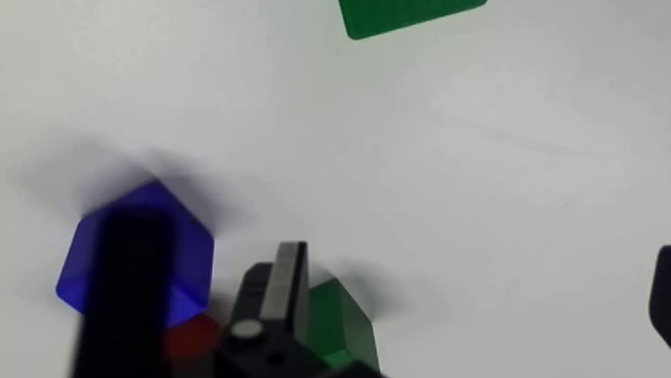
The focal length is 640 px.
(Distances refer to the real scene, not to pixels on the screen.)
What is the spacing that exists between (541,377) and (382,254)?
179 mm

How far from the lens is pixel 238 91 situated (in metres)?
0.284

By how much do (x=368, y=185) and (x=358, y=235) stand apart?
3.5 cm

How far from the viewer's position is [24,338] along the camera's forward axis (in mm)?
371

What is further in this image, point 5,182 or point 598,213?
point 598,213

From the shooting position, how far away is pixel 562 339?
1.387ft

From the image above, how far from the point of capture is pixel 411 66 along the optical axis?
0.931ft

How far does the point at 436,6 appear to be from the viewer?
21.7 centimetres

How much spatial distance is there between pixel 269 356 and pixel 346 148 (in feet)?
0.677

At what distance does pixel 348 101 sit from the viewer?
293mm

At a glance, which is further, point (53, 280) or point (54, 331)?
point (54, 331)

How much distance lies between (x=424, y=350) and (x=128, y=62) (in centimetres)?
26.0

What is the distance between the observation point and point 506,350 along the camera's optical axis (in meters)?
0.424

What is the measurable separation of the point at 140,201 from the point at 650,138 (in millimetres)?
257

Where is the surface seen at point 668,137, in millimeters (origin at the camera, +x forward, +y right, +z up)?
(323, 172, 26)

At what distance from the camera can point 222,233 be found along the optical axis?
0.335 meters

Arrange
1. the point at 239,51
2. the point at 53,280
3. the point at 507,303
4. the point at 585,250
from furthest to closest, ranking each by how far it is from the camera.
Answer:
the point at 507,303, the point at 585,250, the point at 53,280, the point at 239,51

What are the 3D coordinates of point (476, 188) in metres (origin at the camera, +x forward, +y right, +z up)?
(0.332, 0.075, 0.001)

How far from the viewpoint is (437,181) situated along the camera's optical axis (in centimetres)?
32.7

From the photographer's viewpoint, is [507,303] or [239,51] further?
[507,303]

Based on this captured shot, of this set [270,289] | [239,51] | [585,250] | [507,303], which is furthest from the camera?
[507,303]

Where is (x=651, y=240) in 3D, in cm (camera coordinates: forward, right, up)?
(36.9, 18.7, -3.0)

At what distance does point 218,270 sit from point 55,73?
0.442 ft
